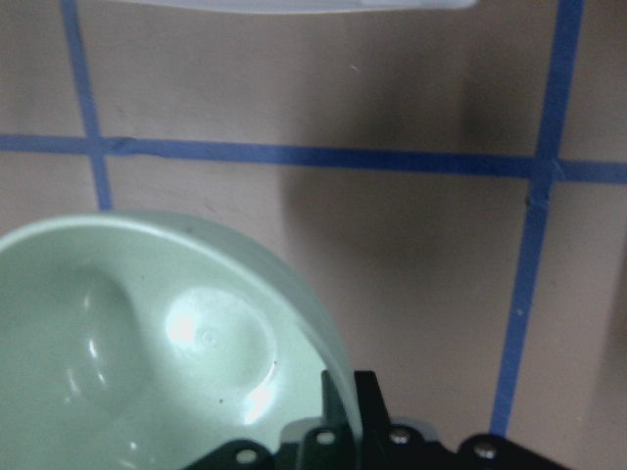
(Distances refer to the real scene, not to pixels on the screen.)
Measured point to point, the point at <451, 25> and the point at <466, 406> are 20cm apart.
Measured point to point, the point at <333, 95> and the point at <602, 138> are 12cm apart.
Measured point to point, the point at <356, 317> and the point at <127, 175> are 15cm apart.
The z-distance from the camera to the point at <466, 406> is 26cm.
Between the point at <451, 25> and the point at <356, 317>, the one that comes first in depth is the point at <451, 25>.
The point at <127, 175> sits 26cm from the camera.
The distance from the camera to the point at <602, 138> is 20cm.
